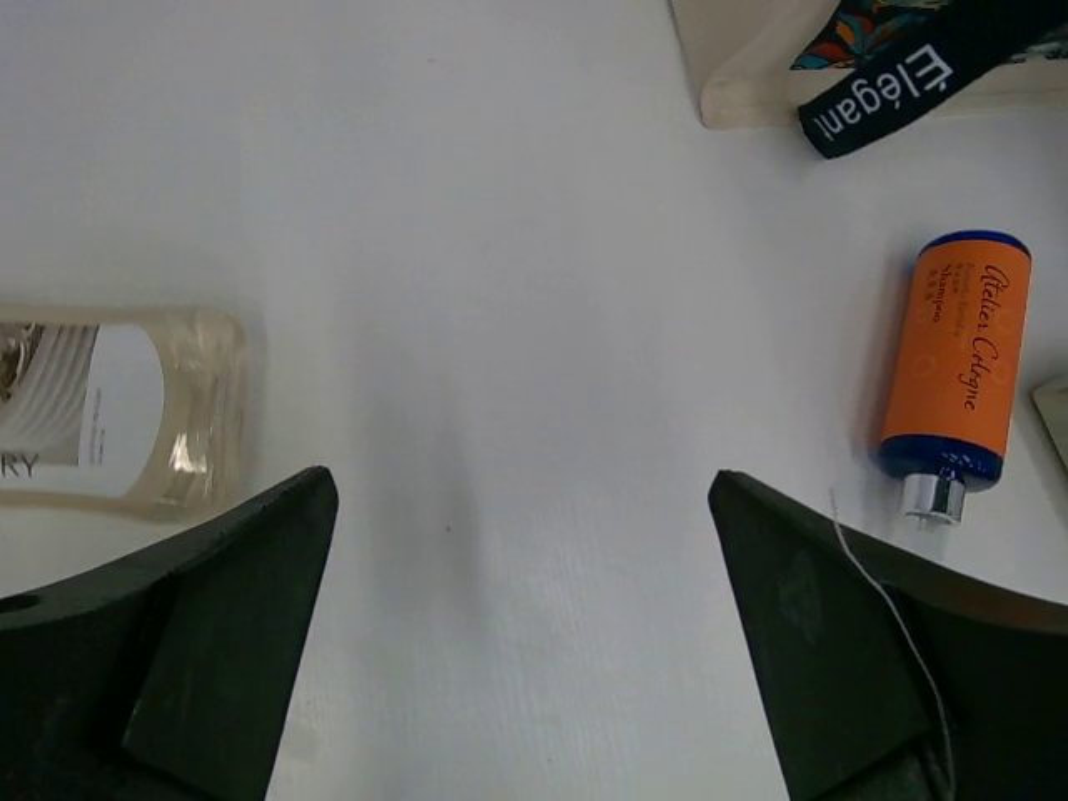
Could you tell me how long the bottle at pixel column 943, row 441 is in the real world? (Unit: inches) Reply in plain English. Around 6.3 inches, longest side.
